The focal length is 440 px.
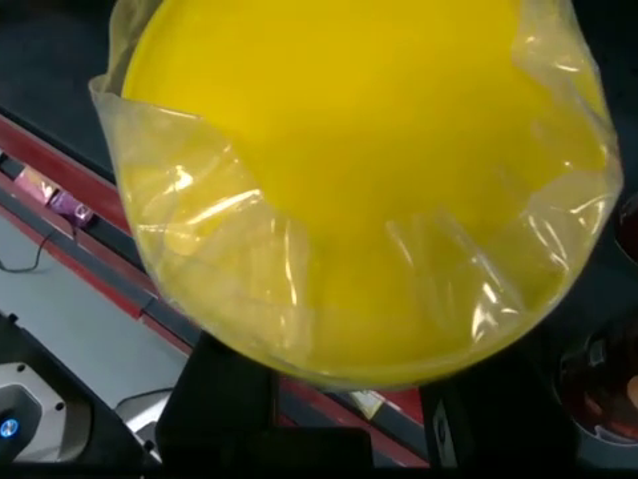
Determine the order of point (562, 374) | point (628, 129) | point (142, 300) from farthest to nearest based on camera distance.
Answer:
point (142, 300) → point (628, 129) → point (562, 374)

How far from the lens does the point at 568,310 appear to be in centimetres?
30.0

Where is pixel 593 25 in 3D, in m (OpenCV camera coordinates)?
(0.220, -0.172, 0.358)

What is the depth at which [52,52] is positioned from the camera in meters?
0.475

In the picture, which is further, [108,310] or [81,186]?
[108,310]

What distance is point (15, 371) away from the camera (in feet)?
1.361

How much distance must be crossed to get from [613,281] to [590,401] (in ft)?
0.362

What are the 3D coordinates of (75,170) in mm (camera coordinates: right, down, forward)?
(-225, -63, 397)

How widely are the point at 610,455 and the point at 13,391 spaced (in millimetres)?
480

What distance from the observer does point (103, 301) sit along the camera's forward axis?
1280mm

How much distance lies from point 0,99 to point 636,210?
0.577 meters

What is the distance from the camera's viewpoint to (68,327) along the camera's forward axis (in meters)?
1.263

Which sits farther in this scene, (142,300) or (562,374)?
(142,300)

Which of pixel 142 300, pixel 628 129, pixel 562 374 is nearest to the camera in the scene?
pixel 562 374

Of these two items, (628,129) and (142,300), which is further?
(142,300)

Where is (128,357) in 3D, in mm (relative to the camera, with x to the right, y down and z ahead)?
(-530, 327, 1202)

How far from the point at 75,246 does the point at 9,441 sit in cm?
103.2

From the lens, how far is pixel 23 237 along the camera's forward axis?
1.411 m

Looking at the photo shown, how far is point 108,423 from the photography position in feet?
1.344

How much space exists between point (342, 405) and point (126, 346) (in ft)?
2.570

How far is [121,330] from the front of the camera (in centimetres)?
123.5

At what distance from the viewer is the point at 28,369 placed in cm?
41.7

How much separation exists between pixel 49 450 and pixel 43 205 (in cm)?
66.7
